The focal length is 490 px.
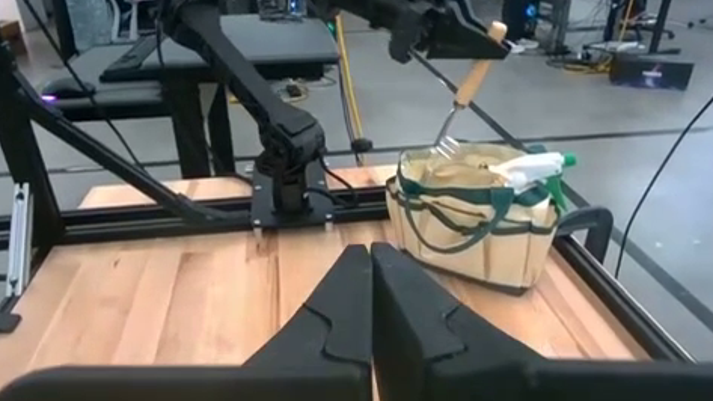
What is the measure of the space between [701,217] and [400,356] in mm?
2832

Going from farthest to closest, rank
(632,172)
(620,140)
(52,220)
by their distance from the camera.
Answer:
(620,140) → (632,172) → (52,220)

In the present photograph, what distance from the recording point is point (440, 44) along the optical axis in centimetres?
50.8

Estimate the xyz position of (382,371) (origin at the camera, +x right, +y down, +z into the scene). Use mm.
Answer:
(4, 30, 88)

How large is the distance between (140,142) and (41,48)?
291.1 centimetres

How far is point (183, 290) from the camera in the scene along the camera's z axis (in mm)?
618

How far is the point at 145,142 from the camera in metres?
3.12

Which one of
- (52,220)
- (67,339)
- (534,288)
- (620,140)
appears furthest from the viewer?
(620,140)

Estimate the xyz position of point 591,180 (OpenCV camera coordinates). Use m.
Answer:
(1.272, -0.114, 2.737)

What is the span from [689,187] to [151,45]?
2.69 metres

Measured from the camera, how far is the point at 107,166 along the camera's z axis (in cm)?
64.8

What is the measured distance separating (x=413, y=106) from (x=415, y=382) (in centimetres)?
377.4

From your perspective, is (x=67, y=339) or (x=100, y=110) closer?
(x=67, y=339)

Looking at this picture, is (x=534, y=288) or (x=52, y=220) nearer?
(x=534, y=288)

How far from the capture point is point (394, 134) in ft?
10.75

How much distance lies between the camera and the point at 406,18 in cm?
46.7

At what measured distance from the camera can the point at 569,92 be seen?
157.47 inches

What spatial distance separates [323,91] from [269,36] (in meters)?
2.71

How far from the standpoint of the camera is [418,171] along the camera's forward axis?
0.65 meters

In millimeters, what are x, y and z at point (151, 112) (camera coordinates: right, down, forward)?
(-489, -210, 1120)

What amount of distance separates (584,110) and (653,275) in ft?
6.39

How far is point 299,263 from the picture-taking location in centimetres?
67.1

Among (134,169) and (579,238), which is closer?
(134,169)
